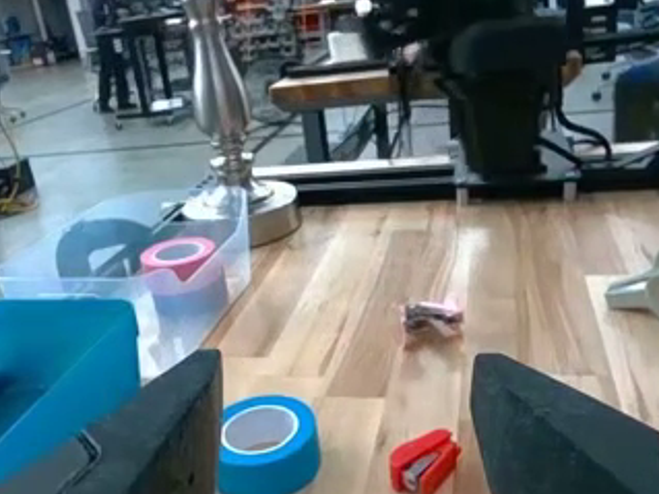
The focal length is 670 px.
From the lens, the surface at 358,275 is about 23.9 inches away.
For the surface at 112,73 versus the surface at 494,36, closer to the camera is the surface at 494,36.
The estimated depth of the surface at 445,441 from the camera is 14.0 inches.
